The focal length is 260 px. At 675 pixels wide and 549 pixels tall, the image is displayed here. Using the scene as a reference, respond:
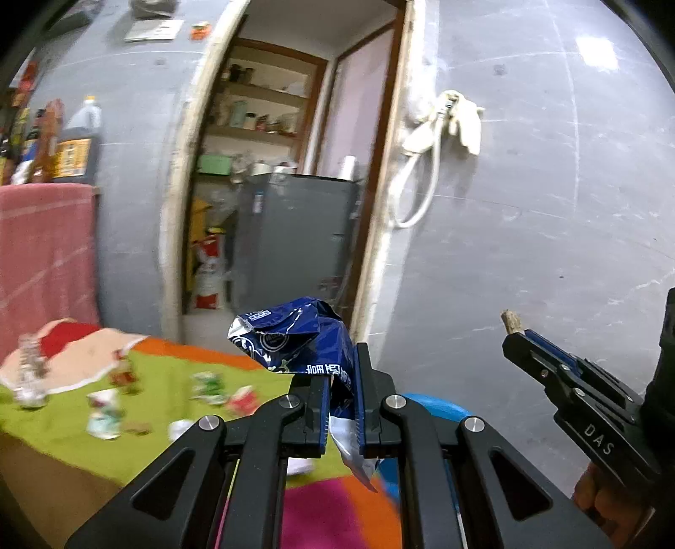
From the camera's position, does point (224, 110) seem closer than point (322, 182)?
No

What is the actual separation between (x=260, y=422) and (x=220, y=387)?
0.889 feet

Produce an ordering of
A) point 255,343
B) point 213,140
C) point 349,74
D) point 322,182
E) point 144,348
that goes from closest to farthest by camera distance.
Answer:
point 255,343 → point 144,348 → point 322,182 → point 349,74 → point 213,140

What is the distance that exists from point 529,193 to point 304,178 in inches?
35.89

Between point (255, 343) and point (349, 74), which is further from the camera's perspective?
point (349, 74)

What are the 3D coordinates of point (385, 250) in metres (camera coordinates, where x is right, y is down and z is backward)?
(0.174, -0.129, -0.964)

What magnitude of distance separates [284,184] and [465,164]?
0.742 meters

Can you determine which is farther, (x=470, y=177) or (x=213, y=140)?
(x=213, y=140)

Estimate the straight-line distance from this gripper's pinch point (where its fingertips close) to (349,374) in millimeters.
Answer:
24

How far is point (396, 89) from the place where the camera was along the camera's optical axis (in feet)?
2.633

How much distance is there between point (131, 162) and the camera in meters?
0.457

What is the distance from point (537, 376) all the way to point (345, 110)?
6.050ft

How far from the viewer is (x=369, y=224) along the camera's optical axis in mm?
970

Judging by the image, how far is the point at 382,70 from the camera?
3.648ft

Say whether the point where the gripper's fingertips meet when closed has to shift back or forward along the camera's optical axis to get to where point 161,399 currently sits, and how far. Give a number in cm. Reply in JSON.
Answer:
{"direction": "forward", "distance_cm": 10.8}

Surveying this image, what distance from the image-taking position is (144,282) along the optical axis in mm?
577

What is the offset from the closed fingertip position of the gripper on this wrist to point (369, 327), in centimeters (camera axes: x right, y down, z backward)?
(12.4, 13.9, -92.1)

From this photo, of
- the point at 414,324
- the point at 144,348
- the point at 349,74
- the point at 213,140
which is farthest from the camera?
the point at 213,140

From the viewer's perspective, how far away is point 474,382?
0.706m

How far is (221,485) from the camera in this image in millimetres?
50

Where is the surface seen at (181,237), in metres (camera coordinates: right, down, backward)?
(-0.464, -0.140, -0.653)

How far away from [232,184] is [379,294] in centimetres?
131.8

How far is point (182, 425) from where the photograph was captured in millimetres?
200

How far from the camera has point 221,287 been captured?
1.568 metres

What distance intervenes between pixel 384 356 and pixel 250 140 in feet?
5.928

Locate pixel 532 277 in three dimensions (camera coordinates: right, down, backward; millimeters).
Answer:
(527, -19, -562)

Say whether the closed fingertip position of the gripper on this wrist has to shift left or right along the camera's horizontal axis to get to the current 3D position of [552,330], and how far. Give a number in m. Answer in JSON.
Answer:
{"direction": "right", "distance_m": 0.560}
